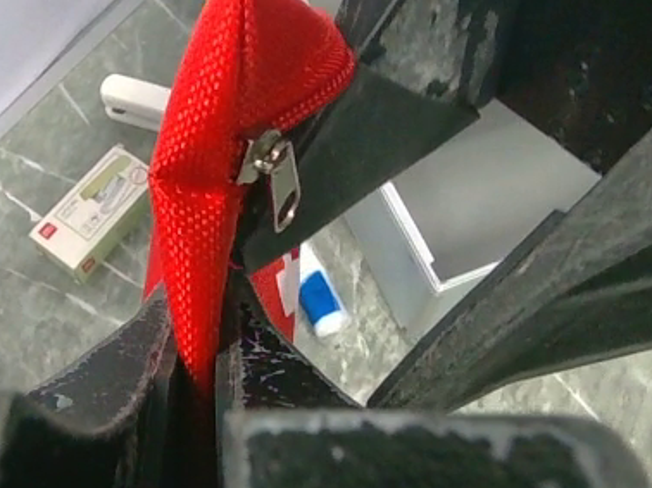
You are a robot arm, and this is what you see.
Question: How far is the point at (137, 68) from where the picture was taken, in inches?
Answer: 26.2 inches

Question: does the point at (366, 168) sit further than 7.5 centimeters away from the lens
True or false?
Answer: true

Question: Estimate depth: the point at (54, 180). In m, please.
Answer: 0.603 meters

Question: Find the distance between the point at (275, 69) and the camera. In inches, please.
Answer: 3.7 inches

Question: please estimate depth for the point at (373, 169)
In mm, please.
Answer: 147 millimeters

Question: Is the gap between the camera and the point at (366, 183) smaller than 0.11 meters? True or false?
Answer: false

